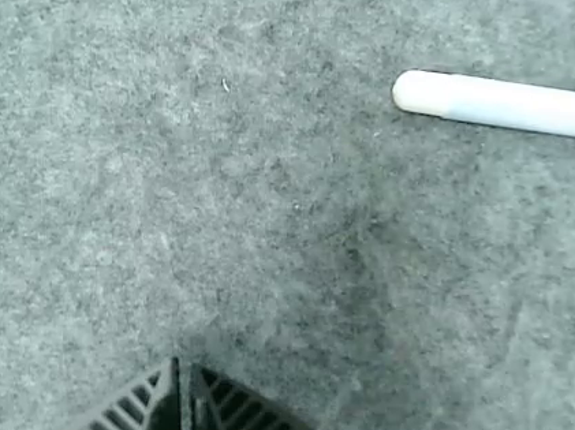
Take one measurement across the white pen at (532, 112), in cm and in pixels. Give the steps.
Real size ≈ 1.3 cm
Edges: (529, 131), (537, 86)
Size in the image = √((537 - 529)² + (131 - 86)²) = 46 px
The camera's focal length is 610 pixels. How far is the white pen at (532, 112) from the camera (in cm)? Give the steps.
Depth = focal length · real size / size in the image = 610 · 1.3 / 46 = 17.2 cm
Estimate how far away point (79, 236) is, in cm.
16.1
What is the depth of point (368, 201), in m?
0.169
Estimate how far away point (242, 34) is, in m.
0.180
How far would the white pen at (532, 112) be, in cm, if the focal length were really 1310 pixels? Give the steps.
Depth = focal length · real size / size in the image = 1310 · 1.3 / 46 = 37.0 cm
